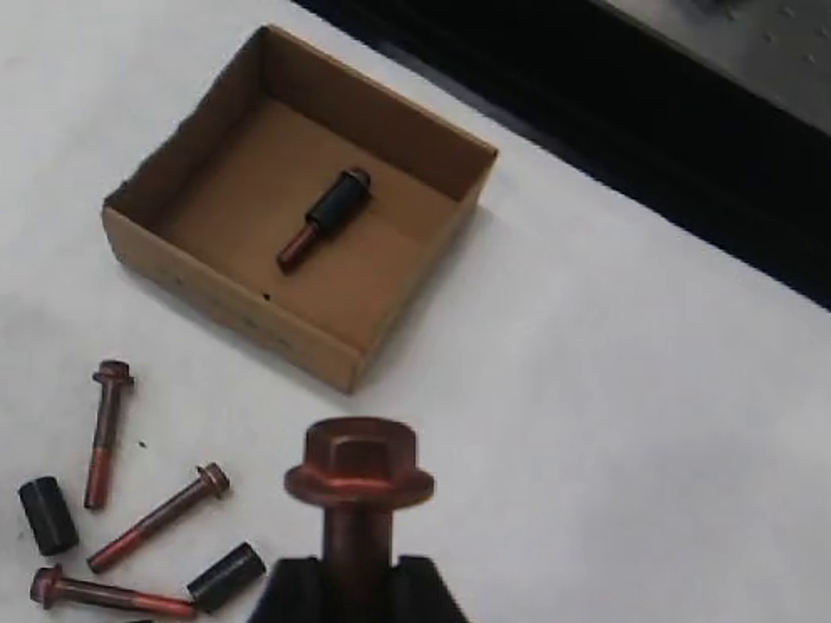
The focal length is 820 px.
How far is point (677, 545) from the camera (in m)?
0.419
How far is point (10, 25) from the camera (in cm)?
48.8
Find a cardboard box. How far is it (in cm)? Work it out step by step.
Position in the image: (206, 210)
Edges: (218, 320), (367, 79)
Apparent span = √((367 - 218)² + (320 - 79)²) = 283 px
Physical span ≈ 15.2 cm
Distance from the camera = focal length · physical span / apparent span = 820 · 15.2 / 283 = 44.0 cm
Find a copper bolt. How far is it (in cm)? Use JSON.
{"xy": [51, 586], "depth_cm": 37.1}
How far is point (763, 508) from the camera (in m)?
0.430
